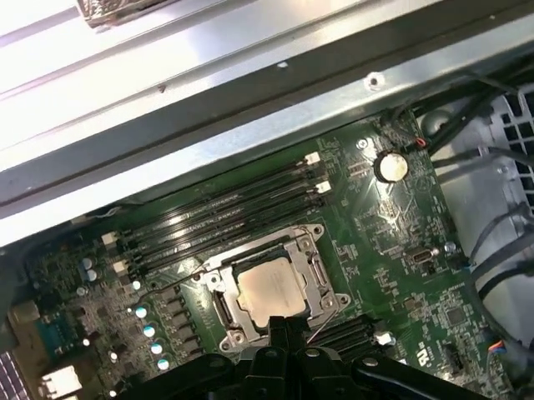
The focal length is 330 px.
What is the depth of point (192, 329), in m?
0.242
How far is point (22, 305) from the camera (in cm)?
21.6
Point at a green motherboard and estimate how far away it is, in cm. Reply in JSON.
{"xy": [127, 297], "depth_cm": 24.4}
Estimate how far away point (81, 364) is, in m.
0.224
